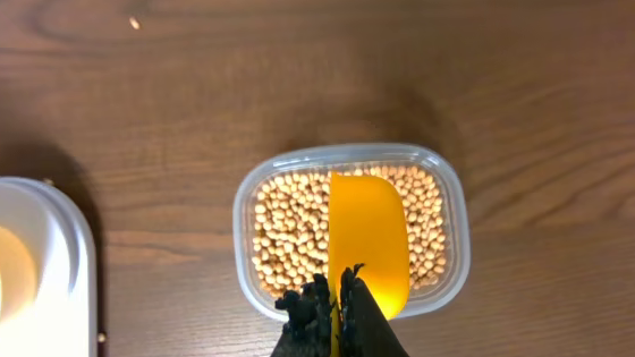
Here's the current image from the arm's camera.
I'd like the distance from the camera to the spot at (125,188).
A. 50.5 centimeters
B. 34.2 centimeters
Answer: B
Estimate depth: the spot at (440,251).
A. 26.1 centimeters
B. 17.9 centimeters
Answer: A
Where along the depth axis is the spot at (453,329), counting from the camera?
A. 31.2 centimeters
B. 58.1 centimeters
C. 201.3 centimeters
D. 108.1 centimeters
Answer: A
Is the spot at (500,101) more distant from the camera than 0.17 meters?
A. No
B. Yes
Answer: B
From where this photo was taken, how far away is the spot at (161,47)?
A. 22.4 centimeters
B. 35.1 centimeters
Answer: B
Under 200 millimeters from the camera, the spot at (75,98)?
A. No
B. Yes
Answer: A
